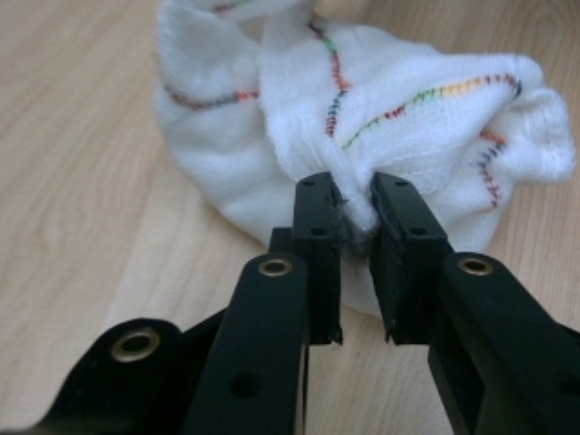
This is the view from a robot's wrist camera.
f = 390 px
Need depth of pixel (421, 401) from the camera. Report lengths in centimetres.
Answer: ~11.9 centimetres
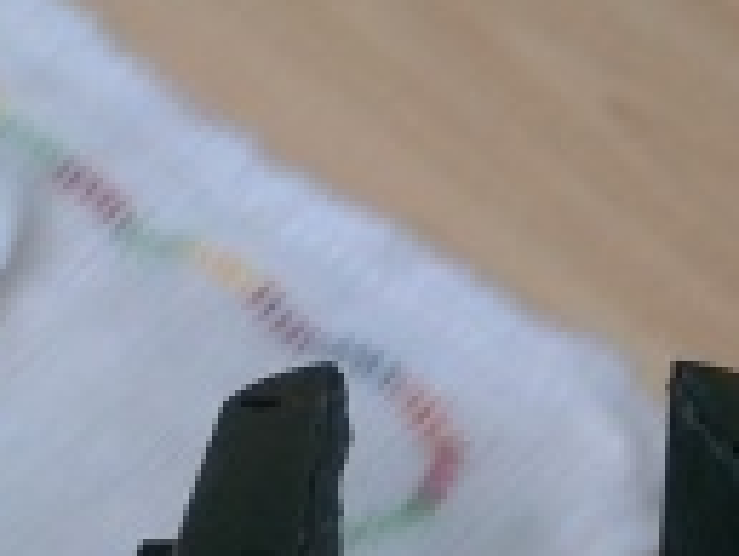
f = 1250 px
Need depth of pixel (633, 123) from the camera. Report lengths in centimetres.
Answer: ~23.0 centimetres
